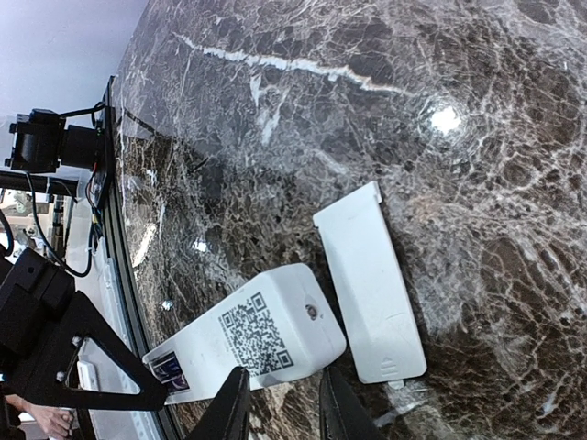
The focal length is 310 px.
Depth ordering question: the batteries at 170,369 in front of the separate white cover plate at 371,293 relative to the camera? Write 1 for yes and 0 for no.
0

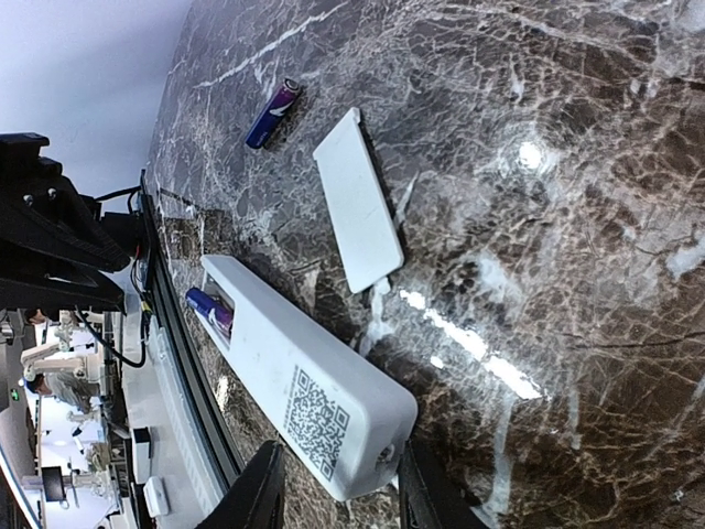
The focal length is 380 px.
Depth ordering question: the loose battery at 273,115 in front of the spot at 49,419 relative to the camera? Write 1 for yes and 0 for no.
1

